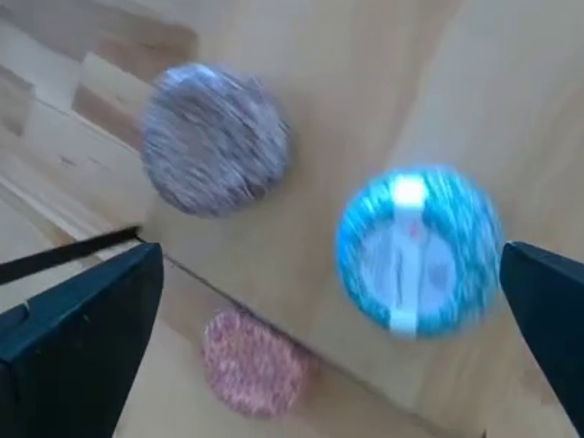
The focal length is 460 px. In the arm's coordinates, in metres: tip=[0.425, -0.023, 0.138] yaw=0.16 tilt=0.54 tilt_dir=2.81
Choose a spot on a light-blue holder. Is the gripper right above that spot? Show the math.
Light-blue holder: pixel (418, 252)
Spot straight below the gripper: (401, 217)
Offset right in the image ≈ 0.006 m
Offset up in the image ≈ -0.010 m
Image right, in the arm's axes = (cos(yaw), sin(yaw)) = (cos(0.16), sin(0.16)) = (0.987, 0.159)
Image up, in the arm's axes = (-sin(yaw), cos(yaw)) = (-0.159, 0.987)
Move = offset right × image right + offset up × image up = 0.006 × (0.987, 0.159) + (-0.010) × (-0.159, 0.987) = (0.008, -0.009) m
Target = tip + move = (0.425, -0.023) + (0.008, -0.009) = (0.433, -0.032) m
Distance to move = √(0.008² + (-0.009)²) = 0.012 m
Lined up (within 0.02 m)? 0.012 < 0.02, so yes
